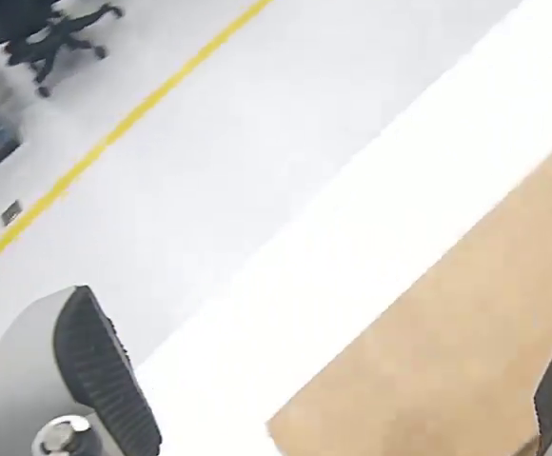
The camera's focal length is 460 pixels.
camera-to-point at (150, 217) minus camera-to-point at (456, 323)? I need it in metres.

About 1.5 metres

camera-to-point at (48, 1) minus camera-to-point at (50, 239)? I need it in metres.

About 0.7 metres

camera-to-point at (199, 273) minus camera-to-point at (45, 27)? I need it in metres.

About -1.2 metres

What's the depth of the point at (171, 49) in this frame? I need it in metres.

About 2.4 metres

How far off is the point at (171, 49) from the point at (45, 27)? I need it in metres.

About 0.8 metres

